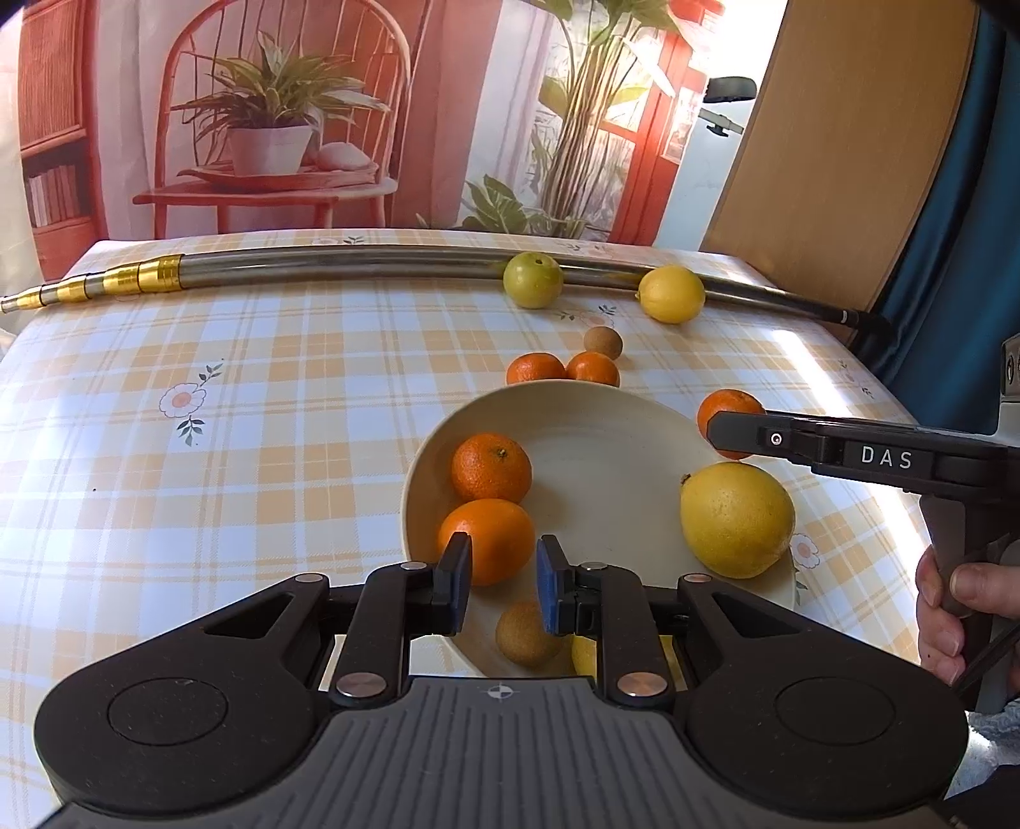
- 0.024m of clearance, enough for the green round fruit @ (533, 277)?
Options: Yes | No
- No
- Please identify which of the green round fruit @ (533, 277) and the brown round fruit @ (522, 640) is nearest the camera.
Options: the brown round fruit | the green round fruit
- the brown round fruit
- depth from camera for the lemon @ (734, 511)
Options: 0.200m | 0.295m
- 0.200m
